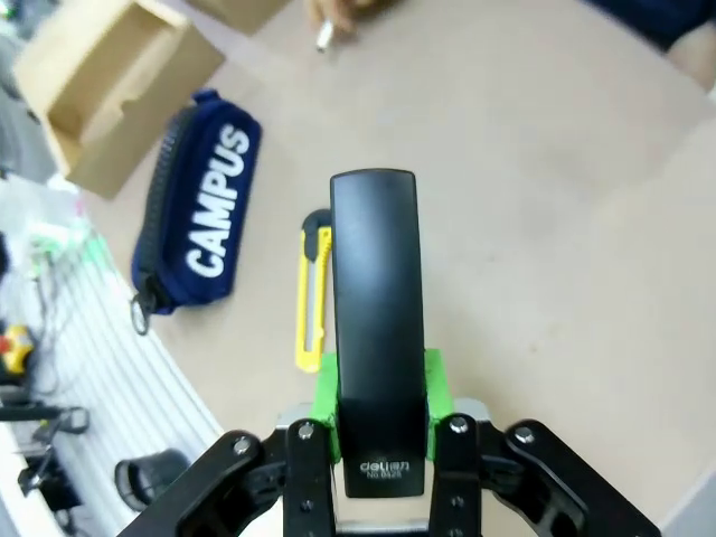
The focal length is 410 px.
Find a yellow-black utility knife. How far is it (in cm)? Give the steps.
Pixel: (314, 297)
Endpoints: (308, 373), (317, 211)
Size in pixels = sqrt((317 - 308)^2 + (373 - 211)^2) = 162 px
Real size ≈ 14.6 cm
Distance = focal length * real size / size in pixels = 410 * 14.6 / 162 = 37.0 cm
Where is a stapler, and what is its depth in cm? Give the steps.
Pixel: (377, 303)
Endpoints: (336, 334), (423, 332)
Size in pixels = sqrt((423 - 336)^2 + (334 - 332)^2) = 87 px
Real size ≈ 2.6 cm
Distance = focal length * real size / size in pixels = 410 * 2.6 / 87 = 12.3 cm
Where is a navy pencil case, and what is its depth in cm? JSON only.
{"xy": [201, 212], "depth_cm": 36.9}
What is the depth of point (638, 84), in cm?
31.0
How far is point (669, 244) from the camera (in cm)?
28.6
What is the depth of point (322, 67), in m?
0.41
